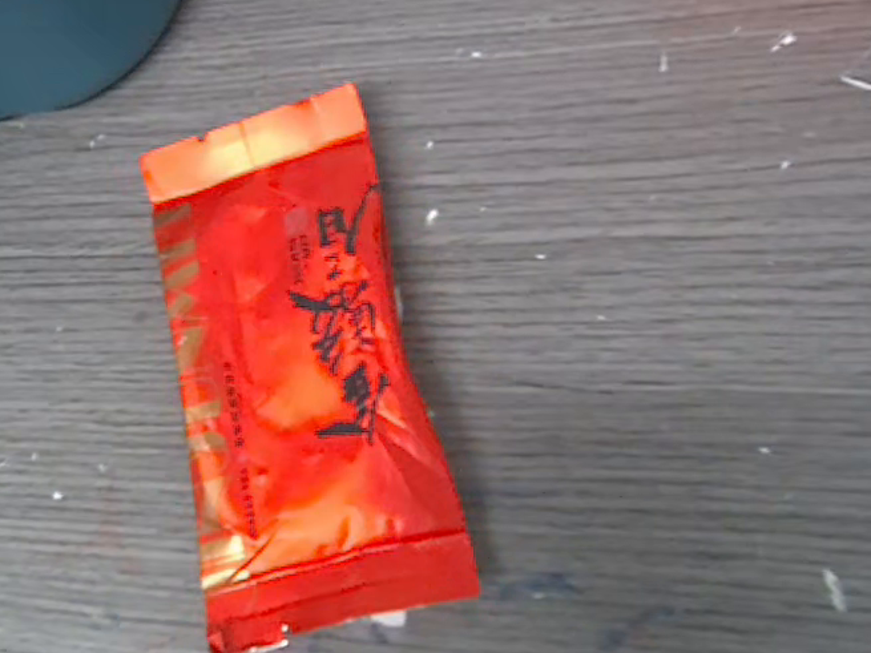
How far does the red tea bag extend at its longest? About 10.3 cm.
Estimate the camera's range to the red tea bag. The red tea bag sits about 18.2 cm away.
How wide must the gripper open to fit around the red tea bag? About 4.7 cm across.
